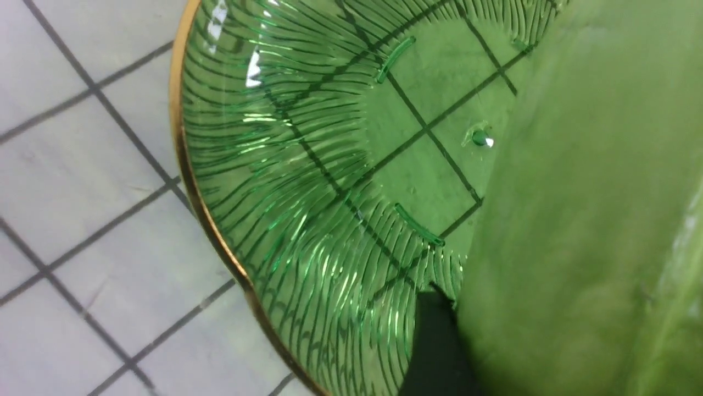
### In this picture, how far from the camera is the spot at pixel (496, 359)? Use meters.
approximately 0.091 meters

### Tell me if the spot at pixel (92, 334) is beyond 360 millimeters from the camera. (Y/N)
N

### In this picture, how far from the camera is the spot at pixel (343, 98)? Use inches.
approximately 8.2 inches

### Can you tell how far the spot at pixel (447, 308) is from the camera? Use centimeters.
approximately 10.3 centimeters

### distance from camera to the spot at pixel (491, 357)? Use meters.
approximately 0.092 meters

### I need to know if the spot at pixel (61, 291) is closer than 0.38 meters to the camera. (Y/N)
Y

